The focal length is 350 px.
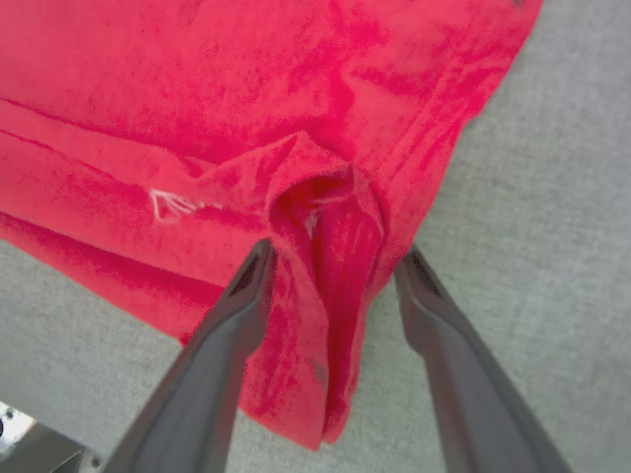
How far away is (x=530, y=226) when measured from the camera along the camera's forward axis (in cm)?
11.1

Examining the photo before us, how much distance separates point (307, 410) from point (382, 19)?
137 mm

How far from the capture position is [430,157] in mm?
110

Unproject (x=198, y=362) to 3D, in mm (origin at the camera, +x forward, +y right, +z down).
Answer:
(70, -23, 25)

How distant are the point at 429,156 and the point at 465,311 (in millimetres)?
54

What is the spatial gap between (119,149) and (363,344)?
112 millimetres

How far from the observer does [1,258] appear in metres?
0.14

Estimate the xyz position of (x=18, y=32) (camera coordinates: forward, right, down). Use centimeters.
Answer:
(13.0, -11.5, -7.9)

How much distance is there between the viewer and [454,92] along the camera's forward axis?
110 mm

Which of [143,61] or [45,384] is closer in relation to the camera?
[143,61]

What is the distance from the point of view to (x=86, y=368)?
0.468 feet

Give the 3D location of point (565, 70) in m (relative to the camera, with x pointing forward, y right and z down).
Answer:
(0.108, 0.083, -0.055)

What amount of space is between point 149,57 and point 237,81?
3.5cm

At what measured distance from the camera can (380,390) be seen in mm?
123

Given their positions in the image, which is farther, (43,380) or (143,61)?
(43,380)

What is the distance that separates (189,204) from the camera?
0.12 metres

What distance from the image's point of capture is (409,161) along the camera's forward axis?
0.363 feet

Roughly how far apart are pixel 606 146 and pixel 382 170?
7.5 centimetres

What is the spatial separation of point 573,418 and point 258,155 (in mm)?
140

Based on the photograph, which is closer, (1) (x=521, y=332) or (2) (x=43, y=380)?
(1) (x=521, y=332)

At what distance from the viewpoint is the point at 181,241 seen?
0.12 metres
